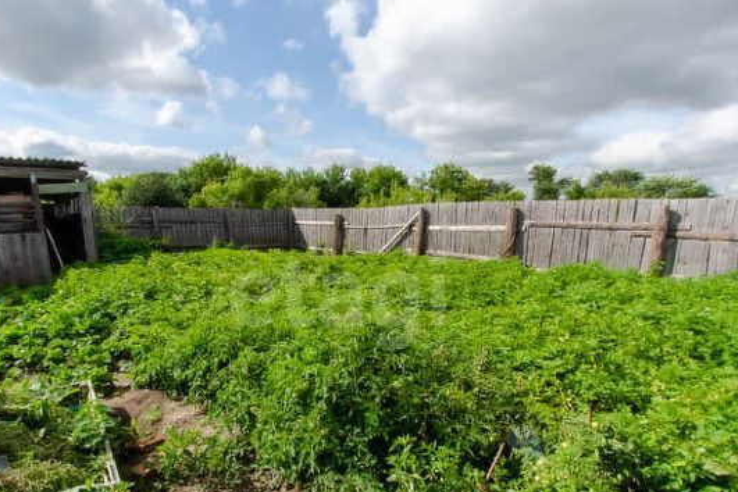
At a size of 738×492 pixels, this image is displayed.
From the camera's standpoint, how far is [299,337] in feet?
12.1

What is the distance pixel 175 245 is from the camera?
50.8 ft

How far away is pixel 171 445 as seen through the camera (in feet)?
9.29

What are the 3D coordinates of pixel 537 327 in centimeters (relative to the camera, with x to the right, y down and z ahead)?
(176, 91, 462)

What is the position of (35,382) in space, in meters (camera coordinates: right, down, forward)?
(-3.29, 1.35, 3.78)

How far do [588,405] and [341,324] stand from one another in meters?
2.04

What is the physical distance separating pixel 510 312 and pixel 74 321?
18.6ft

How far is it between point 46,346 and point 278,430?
3881mm

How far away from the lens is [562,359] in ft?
12.3

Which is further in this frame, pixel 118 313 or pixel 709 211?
pixel 709 211

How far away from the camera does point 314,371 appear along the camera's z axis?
289 centimetres

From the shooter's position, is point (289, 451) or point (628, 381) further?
point (628, 381)

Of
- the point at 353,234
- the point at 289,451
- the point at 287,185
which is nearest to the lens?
the point at 289,451

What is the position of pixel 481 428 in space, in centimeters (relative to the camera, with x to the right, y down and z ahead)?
(74, 126, 280)

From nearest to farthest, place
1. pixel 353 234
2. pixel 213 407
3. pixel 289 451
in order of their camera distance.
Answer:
pixel 289 451 < pixel 213 407 < pixel 353 234

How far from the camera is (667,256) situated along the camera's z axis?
8235 mm

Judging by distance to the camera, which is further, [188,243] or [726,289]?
[188,243]

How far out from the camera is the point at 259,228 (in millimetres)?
17585

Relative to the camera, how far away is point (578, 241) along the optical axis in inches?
374

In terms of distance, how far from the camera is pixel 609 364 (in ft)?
12.1

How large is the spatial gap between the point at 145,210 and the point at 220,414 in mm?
13904

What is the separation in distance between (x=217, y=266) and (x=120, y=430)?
21.6 feet

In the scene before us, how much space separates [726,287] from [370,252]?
9714mm
